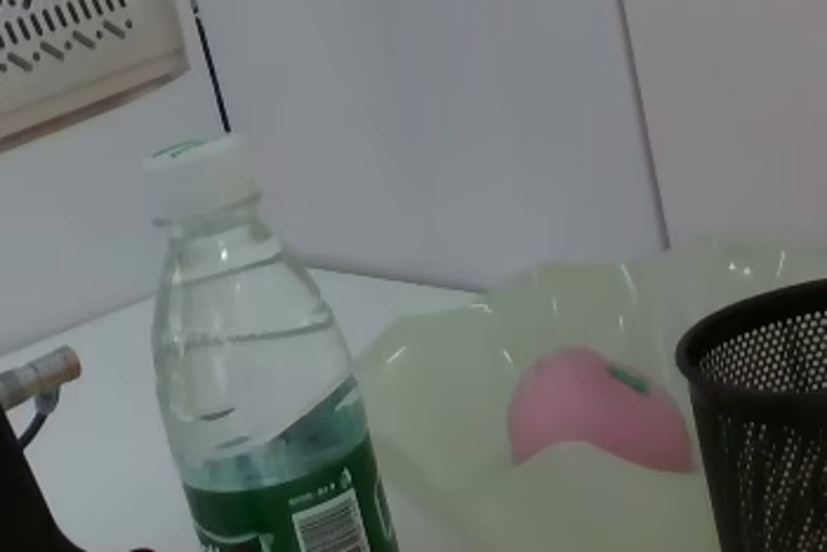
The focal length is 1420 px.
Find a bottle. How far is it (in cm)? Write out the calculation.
Pixel: (276, 480)
Edge pixels: (174, 457), (363, 409)
Size in the image = sqrt((363 - 174)**2 + (457 - 409)**2) = 195 px
Actual size ~ 5.9 cm
Depth = focal length * actual size / size in the image = 1420 * 5.9 / 195 = 43.0 cm
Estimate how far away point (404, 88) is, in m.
0.838
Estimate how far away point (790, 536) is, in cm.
34.3
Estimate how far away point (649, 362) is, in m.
0.587
